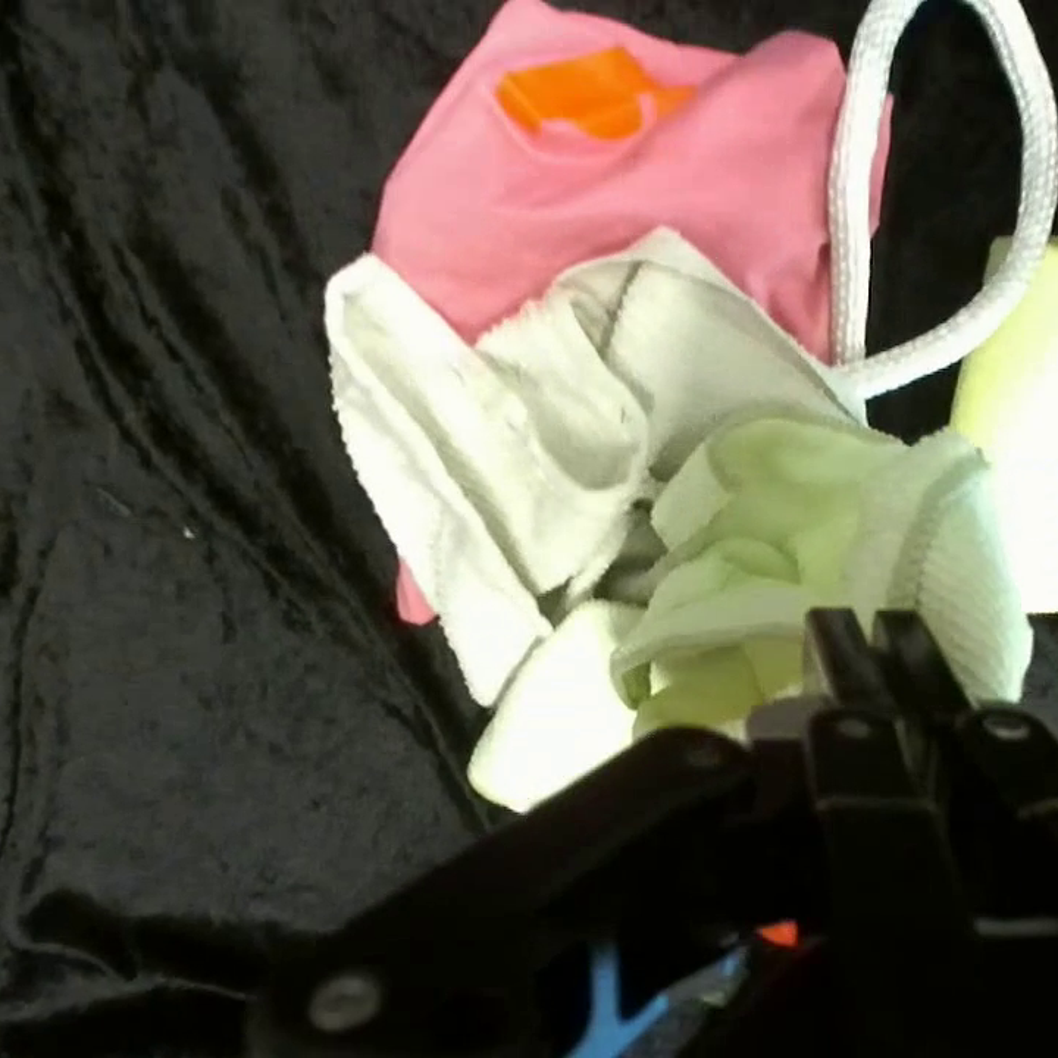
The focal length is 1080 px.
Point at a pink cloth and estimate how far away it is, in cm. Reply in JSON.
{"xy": [639, 190], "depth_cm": 34.6}
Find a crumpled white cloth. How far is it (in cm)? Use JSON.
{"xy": [491, 426], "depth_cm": 36.9}
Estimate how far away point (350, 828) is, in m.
0.480
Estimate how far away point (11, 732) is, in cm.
43.4
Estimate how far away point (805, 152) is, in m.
0.352
